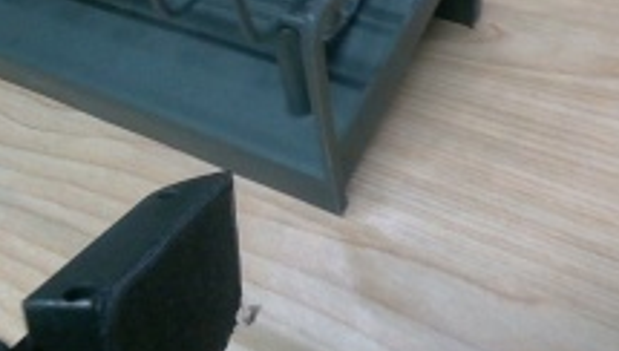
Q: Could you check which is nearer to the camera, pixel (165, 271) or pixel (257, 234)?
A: Pixel (165, 271).
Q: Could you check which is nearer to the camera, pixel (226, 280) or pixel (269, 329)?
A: Pixel (226, 280).
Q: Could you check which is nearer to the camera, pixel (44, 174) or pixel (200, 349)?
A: Pixel (200, 349).
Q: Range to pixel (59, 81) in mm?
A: 212 mm.
